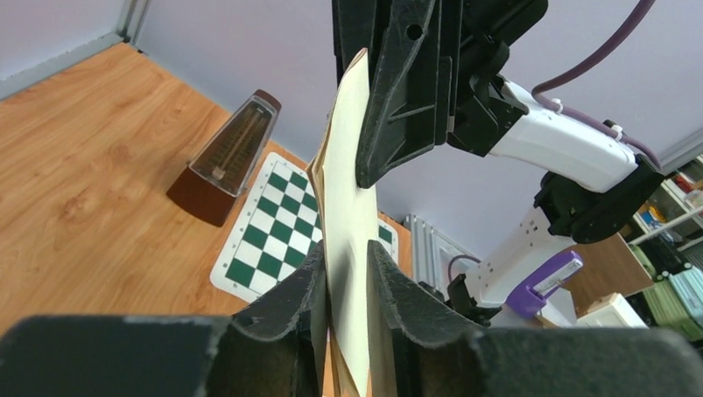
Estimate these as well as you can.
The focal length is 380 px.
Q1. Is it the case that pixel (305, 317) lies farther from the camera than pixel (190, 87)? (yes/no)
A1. No.

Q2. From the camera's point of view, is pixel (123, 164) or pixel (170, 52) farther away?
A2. Pixel (170, 52).

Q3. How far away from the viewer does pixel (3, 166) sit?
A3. 43 centimetres.

